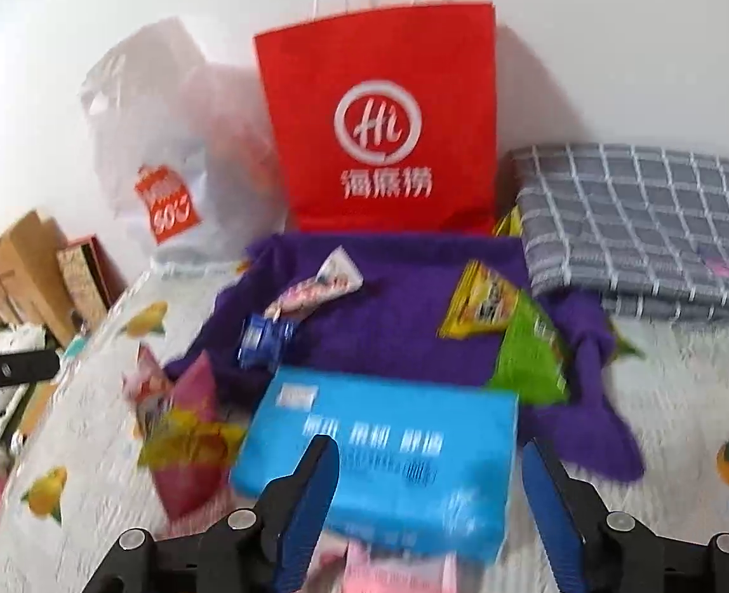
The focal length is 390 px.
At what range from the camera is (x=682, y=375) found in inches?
9.60

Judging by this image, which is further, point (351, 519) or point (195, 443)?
point (195, 443)

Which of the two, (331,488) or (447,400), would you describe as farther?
(447,400)

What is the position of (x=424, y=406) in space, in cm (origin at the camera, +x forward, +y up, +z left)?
(20.9, -6.0, -3.3)

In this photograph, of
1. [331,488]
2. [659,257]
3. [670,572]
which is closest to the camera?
[670,572]

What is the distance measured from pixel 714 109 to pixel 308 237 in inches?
21.30

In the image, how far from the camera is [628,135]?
14.91 inches

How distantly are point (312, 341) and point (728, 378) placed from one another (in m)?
0.383

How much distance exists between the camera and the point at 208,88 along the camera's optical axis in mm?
374

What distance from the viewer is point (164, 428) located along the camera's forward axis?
0.723 feet

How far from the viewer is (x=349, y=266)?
0.370m

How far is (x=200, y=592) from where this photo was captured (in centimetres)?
5.1

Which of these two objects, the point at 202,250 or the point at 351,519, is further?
the point at 202,250

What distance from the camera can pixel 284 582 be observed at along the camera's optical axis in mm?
63

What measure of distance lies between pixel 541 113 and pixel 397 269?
0.261 meters

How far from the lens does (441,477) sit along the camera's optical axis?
0.173 metres

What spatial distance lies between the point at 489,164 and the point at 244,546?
367mm

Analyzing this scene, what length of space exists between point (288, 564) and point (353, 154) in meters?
0.370

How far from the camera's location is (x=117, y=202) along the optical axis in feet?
1.492

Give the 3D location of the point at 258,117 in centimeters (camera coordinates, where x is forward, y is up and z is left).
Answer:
(46.1, 23.2, 14.3)

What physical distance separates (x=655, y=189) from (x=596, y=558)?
45.6 cm

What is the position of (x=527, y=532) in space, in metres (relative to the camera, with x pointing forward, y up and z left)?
(0.187, -0.139, -0.093)

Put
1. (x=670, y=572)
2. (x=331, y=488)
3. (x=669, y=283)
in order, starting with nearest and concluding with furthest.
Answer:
1. (x=670, y=572)
2. (x=331, y=488)
3. (x=669, y=283)
